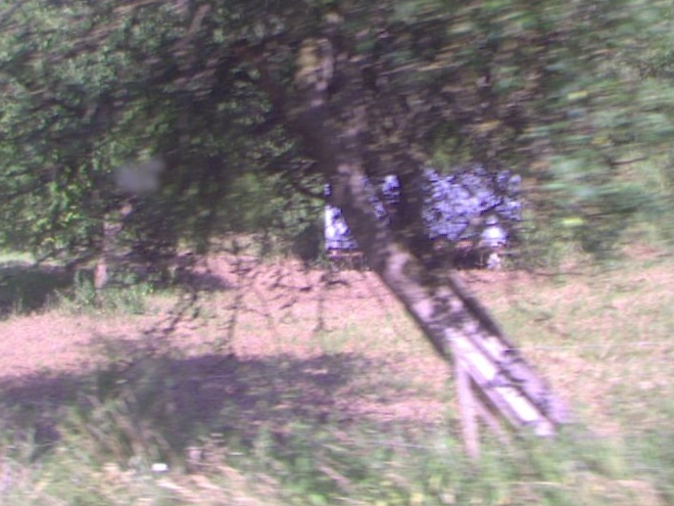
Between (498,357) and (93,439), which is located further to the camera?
(93,439)

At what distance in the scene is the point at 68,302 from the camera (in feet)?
73.2

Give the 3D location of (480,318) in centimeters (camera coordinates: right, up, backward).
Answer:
(94, -42, -655)

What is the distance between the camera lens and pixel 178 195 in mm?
6239

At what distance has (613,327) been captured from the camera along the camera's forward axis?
604 inches

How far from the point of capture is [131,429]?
662 centimetres

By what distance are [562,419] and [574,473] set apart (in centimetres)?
88

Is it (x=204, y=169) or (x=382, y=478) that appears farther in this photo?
(x=204, y=169)

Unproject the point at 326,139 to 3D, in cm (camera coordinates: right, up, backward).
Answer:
(-6, 64, -611)

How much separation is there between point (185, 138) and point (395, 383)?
8.23 m

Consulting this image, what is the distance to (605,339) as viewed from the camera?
47.6ft

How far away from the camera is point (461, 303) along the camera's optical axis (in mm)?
6625

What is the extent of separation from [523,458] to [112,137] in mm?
3021

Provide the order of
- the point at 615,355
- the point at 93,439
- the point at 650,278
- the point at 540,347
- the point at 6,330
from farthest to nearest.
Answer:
the point at 6,330, the point at 650,278, the point at 540,347, the point at 615,355, the point at 93,439

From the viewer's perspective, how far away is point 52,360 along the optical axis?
1880 cm

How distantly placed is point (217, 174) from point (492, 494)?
2499 millimetres

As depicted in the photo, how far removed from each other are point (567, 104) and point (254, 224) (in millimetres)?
3081

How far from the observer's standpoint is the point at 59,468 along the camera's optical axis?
22.2 ft

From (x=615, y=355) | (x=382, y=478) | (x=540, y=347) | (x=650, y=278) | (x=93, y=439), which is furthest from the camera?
(x=650, y=278)

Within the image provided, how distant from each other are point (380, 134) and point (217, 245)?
1.62 m

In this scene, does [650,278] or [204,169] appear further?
[650,278]

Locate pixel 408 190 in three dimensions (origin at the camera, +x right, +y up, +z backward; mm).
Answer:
(525, 420, -7318)

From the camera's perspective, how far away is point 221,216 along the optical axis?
20.4 ft
